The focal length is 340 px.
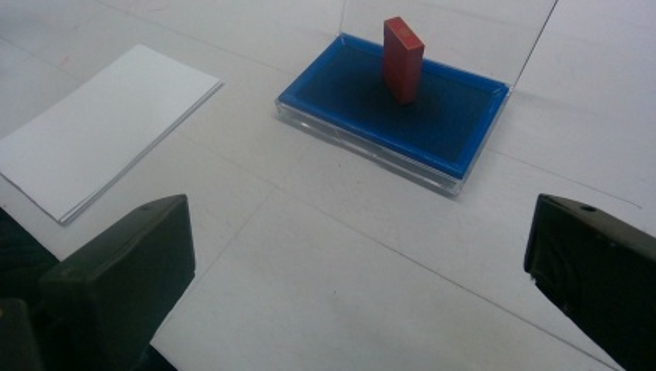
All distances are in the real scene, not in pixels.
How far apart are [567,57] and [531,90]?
0.158 feet

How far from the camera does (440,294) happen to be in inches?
6.66

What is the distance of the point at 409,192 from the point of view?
202 mm

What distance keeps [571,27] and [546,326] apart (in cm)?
24.5

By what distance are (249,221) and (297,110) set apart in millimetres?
83

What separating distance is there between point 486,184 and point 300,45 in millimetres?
191

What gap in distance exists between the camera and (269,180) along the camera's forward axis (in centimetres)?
21.7

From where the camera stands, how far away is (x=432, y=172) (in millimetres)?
197

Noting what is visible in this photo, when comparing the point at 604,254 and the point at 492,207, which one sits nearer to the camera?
the point at 604,254

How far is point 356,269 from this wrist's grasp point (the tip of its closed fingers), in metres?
0.078

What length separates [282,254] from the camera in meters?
0.189

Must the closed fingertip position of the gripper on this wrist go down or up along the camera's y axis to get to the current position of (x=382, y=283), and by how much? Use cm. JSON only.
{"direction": "down", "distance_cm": 4.5}

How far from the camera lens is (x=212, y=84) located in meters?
0.270

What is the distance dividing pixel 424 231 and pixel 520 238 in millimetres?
51

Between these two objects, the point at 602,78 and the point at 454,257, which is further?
the point at 602,78

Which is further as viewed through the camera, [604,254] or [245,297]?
[245,297]

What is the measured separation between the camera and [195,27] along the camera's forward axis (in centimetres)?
32.2

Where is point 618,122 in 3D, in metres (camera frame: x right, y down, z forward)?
(0.188, -0.040, 0.216)

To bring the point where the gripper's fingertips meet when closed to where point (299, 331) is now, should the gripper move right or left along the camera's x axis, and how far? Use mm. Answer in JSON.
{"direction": "left", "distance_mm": 23}

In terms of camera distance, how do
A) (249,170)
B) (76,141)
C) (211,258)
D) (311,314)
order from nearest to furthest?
(311,314) < (211,258) < (249,170) < (76,141)

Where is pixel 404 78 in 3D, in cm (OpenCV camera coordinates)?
(4.6, -6.4, 20.2)

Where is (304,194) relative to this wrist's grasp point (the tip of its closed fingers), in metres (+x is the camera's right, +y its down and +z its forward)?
(-0.023, -0.001, 0.096)

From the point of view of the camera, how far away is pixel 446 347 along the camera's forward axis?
156mm

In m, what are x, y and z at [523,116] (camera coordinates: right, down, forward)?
(0.132, -0.046, 0.226)

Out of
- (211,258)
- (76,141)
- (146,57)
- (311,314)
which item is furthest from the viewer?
(146,57)

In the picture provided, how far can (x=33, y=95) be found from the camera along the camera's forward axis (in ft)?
0.950

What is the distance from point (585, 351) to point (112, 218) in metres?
0.266
